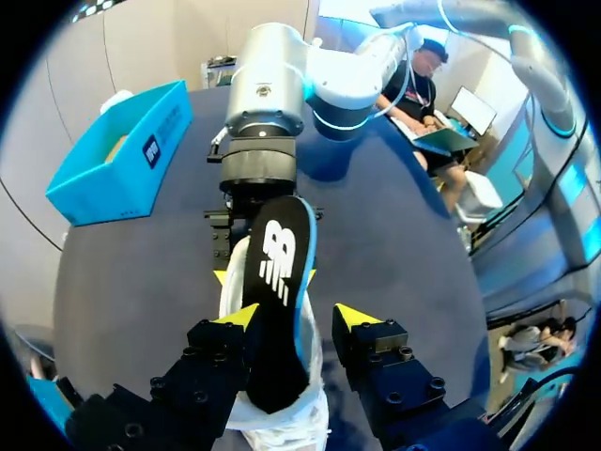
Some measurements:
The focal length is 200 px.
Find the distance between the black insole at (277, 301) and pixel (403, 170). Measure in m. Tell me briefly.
Straight-line distance, the black insole at (277, 301) to pixel (403, 170): 0.456 m.
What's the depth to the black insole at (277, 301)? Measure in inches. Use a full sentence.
The black insole at (277, 301) lies at roughly 4.3 in from the camera.
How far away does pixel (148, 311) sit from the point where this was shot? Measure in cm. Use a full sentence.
The depth of pixel (148, 311) is 21.5 cm.
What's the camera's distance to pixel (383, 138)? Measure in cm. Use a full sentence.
Pixel (383, 138) is at a depth of 49.5 cm.
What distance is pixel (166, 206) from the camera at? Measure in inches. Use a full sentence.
Pixel (166, 206) appears at a camera distance of 12.2 in.
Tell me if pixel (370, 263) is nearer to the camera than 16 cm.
No.
